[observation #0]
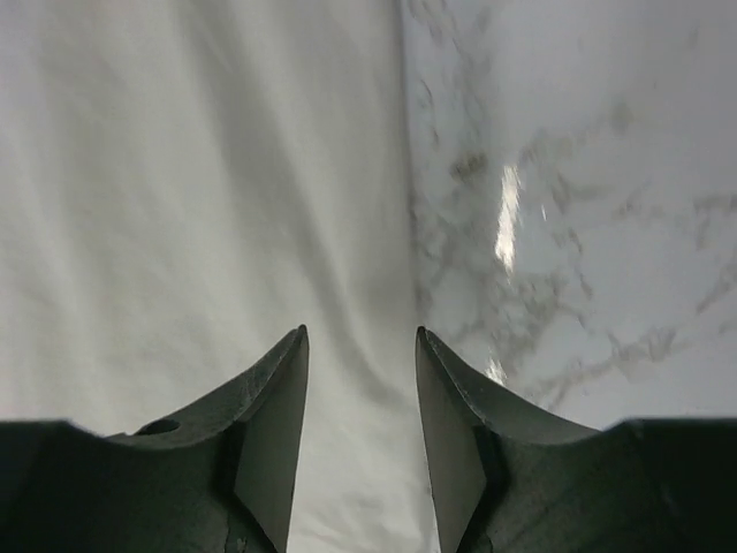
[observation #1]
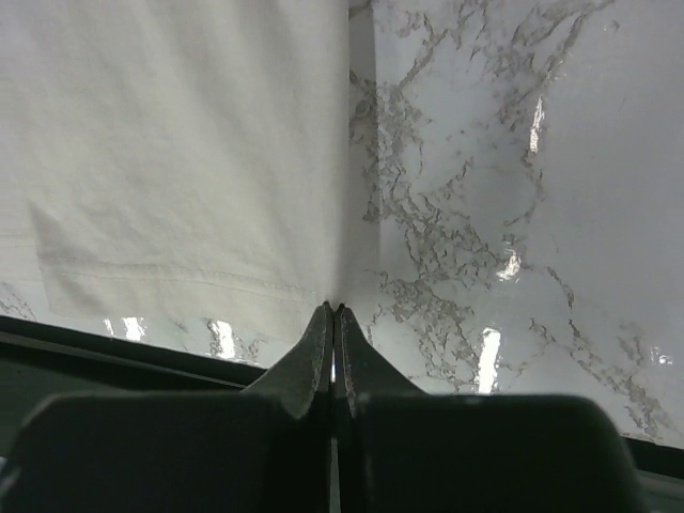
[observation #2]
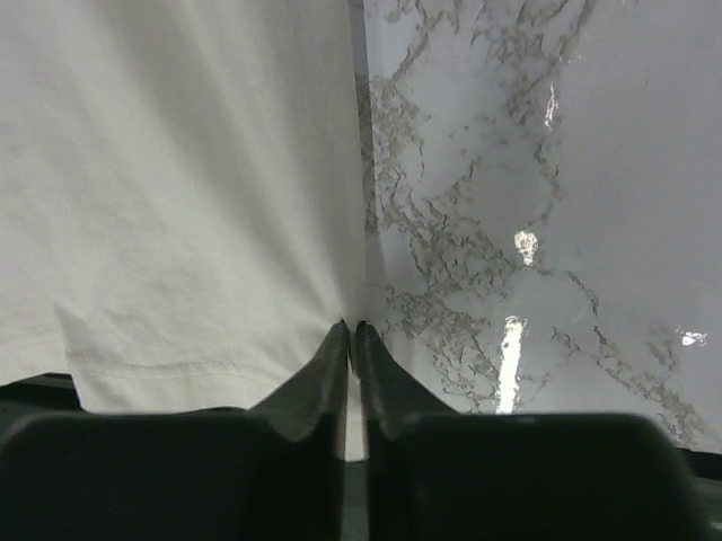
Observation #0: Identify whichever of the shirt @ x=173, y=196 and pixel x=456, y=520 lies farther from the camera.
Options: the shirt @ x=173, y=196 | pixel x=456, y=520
the shirt @ x=173, y=196
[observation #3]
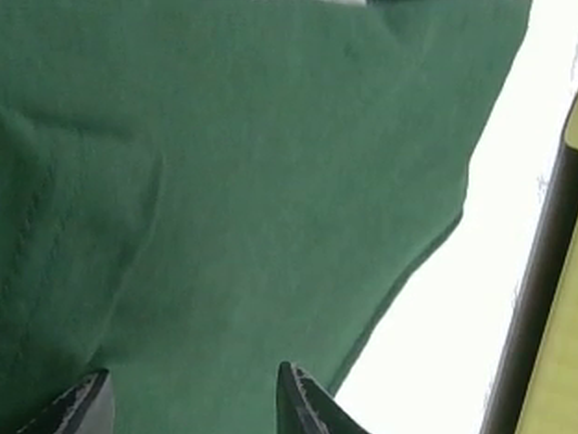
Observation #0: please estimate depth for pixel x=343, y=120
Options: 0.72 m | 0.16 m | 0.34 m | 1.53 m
0.16 m
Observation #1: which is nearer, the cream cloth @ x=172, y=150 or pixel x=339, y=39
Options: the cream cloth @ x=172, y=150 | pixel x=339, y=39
pixel x=339, y=39
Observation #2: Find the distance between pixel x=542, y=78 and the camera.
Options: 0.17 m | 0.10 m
0.10 m
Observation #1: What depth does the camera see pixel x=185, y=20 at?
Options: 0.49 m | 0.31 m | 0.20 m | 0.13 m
0.13 m
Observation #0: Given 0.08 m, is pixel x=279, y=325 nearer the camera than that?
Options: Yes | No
No
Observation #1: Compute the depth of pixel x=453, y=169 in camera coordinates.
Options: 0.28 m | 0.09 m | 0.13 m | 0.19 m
0.13 m
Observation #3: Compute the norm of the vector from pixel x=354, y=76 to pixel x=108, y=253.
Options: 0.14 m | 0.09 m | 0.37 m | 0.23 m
0.09 m
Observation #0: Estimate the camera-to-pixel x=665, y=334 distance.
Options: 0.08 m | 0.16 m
0.16 m
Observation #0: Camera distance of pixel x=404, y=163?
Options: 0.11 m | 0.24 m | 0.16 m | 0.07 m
0.16 m
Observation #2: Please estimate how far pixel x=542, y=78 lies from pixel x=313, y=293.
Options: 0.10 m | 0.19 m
0.10 m
